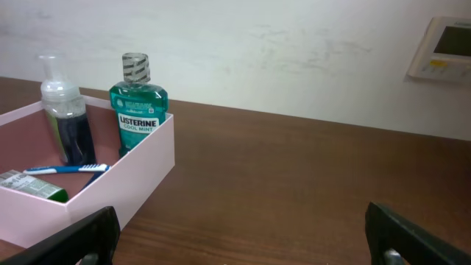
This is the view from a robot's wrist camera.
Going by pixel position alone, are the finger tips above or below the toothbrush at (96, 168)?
Below
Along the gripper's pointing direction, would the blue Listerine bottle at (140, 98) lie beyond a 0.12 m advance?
Yes
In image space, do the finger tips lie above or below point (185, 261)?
Above
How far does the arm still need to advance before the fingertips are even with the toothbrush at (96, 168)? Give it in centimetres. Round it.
22
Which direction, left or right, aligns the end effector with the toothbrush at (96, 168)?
left
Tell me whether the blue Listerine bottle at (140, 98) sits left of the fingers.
Yes
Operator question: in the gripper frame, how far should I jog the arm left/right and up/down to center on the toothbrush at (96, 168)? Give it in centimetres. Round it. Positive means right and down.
[-20, 12]
